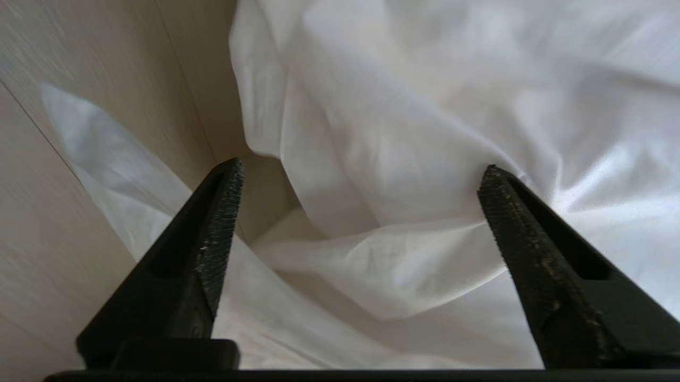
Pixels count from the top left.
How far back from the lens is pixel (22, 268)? ~53.8 centimetres.
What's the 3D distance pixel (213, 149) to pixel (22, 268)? ~34.3 centimetres.
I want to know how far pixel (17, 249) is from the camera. ~51.9 centimetres.
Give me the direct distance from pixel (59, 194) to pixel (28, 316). ~24.4 centimetres.
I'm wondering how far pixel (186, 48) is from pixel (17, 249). ~39.6 centimetres.
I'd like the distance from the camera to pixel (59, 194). ~50.9 centimetres.
